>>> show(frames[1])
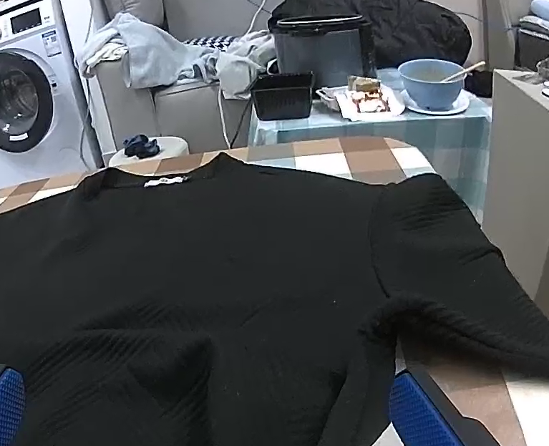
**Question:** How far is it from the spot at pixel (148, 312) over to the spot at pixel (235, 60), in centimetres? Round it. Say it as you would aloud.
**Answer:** one hundred thirty-five centimetres

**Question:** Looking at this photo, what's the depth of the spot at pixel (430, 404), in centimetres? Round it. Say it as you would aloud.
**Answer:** ten centimetres

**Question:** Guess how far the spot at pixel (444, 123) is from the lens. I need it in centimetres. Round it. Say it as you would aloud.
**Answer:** ninety-five centimetres

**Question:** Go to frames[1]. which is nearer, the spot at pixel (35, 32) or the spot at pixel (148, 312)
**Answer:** the spot at pixel (148, 312)

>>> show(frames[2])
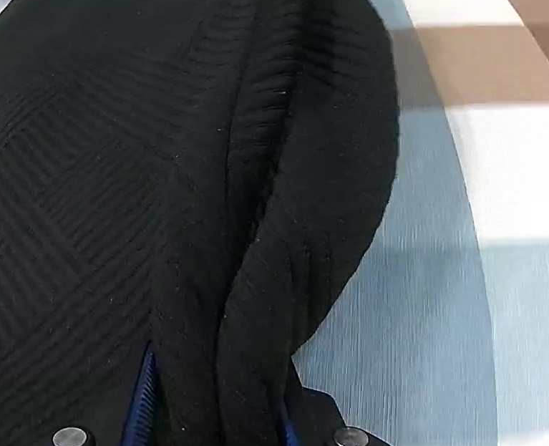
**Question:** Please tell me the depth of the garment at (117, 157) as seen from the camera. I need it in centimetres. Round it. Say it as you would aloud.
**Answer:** seventeen centimetres

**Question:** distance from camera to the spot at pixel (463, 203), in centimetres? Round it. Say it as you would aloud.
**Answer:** fifteen centimetres

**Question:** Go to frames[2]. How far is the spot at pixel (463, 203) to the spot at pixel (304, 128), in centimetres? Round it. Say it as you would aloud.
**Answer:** seven centimetres

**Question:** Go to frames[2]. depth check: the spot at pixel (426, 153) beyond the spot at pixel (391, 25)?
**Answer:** no

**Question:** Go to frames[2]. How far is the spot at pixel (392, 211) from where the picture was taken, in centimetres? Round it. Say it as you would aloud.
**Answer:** sixteen centimetres

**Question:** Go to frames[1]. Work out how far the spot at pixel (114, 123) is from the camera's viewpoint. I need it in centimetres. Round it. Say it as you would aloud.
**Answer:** one hundred sixty-five centimetres

